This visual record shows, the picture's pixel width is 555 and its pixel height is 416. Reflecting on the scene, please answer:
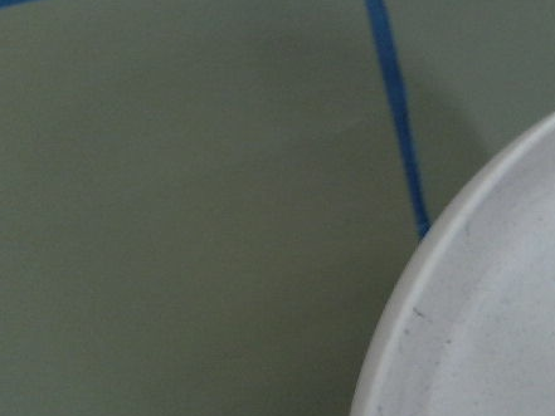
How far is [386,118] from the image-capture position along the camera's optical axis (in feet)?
0.86

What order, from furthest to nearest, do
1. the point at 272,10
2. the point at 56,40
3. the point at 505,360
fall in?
1. the point at 272,10
2. the point at 56,40
3. the point at 505,360

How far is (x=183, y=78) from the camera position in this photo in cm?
23.2

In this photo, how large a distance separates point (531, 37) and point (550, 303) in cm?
15.1

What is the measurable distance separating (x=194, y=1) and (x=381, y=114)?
0.09 m

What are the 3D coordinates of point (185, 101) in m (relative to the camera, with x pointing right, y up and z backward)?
(-0.036, 0.043, -0.234)

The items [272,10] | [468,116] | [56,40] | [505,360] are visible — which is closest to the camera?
[505,360]

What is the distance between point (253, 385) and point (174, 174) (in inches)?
3.76

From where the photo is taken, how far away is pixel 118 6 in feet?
0.73

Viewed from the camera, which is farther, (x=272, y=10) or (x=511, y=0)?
(x=511, y=0)

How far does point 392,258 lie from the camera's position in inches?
10.61

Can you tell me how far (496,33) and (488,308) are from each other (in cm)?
15.2

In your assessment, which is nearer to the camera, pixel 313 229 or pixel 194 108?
pixel 194 108

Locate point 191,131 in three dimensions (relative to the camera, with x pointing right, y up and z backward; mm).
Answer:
(-34, 31, -236)

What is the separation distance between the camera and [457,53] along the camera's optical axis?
26.9cm

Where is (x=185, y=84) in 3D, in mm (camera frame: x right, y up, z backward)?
(-36, 49, -233)

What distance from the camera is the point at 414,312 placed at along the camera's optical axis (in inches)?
6.50

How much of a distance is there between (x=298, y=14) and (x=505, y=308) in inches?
5.60

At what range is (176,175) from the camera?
0.775ft

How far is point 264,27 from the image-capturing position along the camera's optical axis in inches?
9.41

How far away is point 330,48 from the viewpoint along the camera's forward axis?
0.817ft

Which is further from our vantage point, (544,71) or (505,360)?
(544,71)

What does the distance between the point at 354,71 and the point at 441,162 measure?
6.2 centimetres
